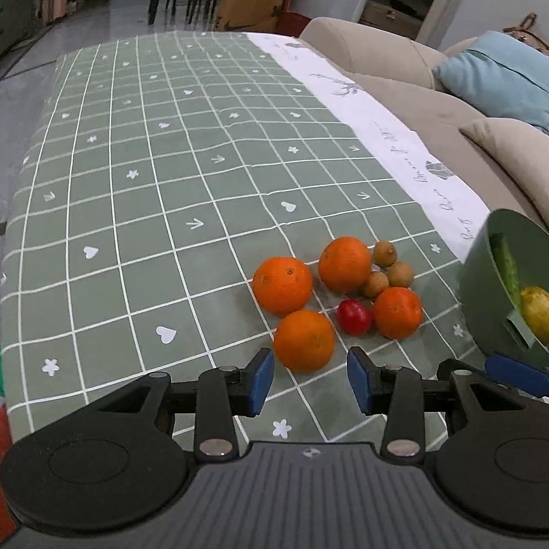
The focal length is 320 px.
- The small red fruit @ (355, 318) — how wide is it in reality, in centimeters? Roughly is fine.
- Probably around 3 centimeters.
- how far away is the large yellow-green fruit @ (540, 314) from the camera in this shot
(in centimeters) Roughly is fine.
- It's about 27 centimeters away.
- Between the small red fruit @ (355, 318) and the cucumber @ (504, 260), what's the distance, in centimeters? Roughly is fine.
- My estimate is 19 centimeters.
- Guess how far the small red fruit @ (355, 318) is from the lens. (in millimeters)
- About 245 millimeters.
